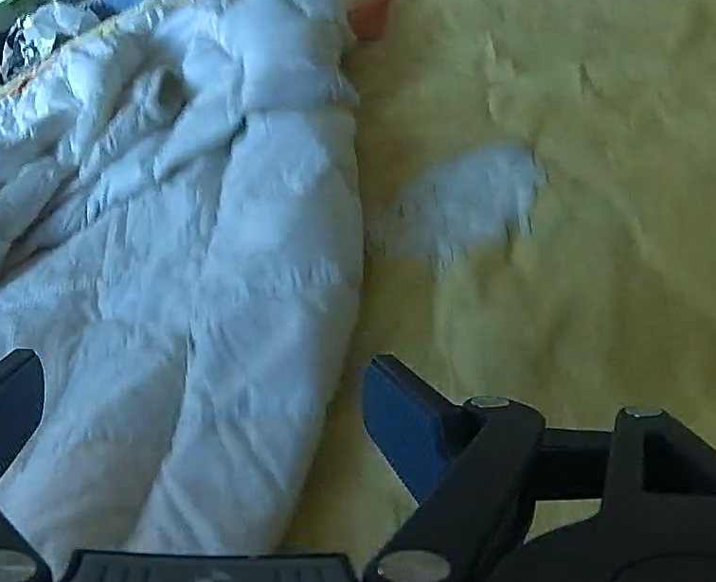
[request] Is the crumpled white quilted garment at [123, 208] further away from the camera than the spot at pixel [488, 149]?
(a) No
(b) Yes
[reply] (b) Yes
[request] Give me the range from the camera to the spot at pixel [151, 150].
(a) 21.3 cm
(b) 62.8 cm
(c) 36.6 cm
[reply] (c) 36.6 cm
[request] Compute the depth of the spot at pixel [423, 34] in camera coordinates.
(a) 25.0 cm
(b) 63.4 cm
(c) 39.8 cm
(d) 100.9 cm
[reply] (c) 39.8 cm
